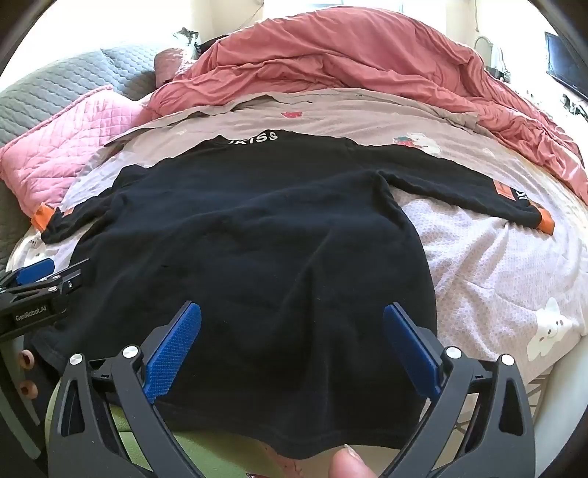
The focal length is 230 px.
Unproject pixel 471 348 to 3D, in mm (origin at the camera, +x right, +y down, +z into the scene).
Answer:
(146, 86, 125)

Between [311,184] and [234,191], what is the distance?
10.1 cm

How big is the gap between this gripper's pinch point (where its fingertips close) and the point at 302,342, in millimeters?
35

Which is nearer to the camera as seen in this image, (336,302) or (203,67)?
(336,302)

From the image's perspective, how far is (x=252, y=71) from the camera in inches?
22.76

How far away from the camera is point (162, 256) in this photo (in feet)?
0.645

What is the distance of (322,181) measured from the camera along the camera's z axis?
27.4cm

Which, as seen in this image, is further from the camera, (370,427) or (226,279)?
(226,279)

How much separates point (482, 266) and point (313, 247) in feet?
0.563

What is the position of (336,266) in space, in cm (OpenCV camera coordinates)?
(3.4, 1.9, 17.4)

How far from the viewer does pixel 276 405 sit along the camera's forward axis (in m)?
0.121

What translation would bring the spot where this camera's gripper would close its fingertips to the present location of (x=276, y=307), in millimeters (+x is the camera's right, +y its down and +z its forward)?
(-13, 11, 33)

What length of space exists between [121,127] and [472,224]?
1040 millimetres

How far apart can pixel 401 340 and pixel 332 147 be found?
322 mm

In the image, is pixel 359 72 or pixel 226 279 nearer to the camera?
pixel 226 279

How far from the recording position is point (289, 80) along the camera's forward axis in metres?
0.610

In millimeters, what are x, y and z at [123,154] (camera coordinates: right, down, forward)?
(-501, -260, 494)

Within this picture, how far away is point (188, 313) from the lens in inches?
3.95

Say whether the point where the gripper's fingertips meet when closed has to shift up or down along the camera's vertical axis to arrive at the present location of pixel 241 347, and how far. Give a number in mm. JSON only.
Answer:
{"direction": "down", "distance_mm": 39}

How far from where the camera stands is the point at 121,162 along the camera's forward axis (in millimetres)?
465

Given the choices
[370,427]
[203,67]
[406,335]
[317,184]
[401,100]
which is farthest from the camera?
[203,67]

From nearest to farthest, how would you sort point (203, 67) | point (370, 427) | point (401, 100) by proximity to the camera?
point (370, 427)
point (401, 100)
point (203, 67)

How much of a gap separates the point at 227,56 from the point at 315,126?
0.507 meters

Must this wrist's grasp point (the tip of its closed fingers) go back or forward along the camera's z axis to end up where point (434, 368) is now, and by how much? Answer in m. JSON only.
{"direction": "back", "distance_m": 0.070}

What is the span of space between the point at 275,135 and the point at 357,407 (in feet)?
1.417

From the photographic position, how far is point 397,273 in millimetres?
168

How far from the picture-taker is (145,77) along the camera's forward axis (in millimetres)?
844
